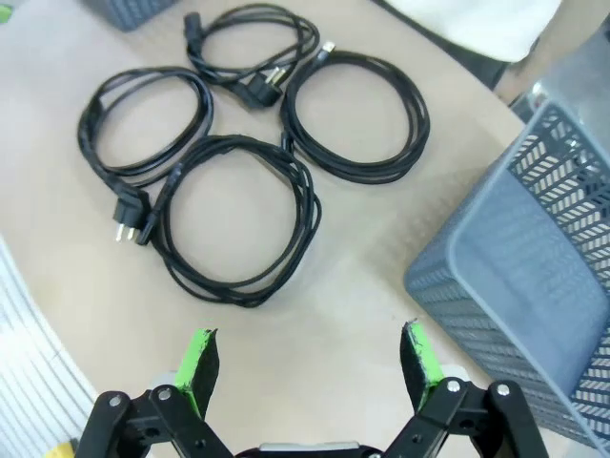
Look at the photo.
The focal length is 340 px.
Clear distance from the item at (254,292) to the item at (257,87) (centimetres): 3.7 centimeters
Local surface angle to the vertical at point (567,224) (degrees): 4°
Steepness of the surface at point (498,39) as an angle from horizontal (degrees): 68°
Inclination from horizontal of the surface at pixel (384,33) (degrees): 0°
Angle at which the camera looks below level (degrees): 76°
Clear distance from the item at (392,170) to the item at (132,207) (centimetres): 7.5 centimeters
